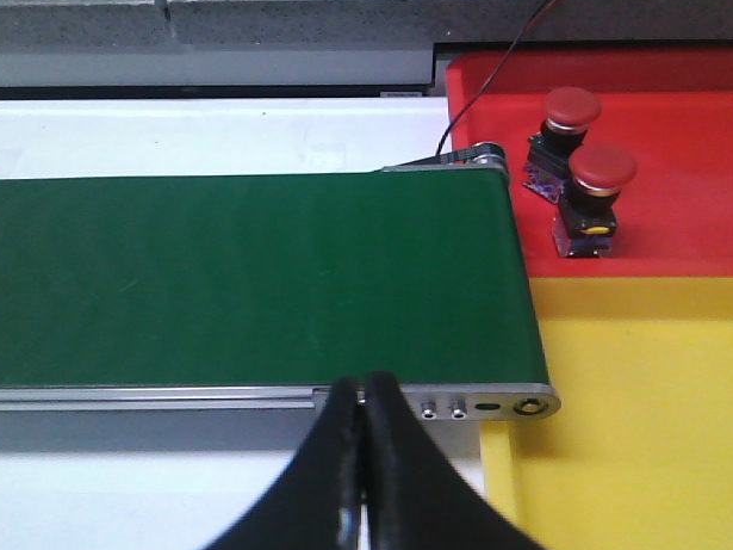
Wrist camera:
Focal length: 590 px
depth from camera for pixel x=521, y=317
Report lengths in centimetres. ~29.6 centimetres
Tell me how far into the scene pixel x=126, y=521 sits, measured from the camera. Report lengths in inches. ~12.1 inches
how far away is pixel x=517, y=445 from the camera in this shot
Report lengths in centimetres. ~32.2 centimetres
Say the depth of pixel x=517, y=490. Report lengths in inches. ~11.3 inches
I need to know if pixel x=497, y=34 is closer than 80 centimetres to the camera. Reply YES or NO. YES
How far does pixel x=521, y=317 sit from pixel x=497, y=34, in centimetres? ~28.9 centimetres
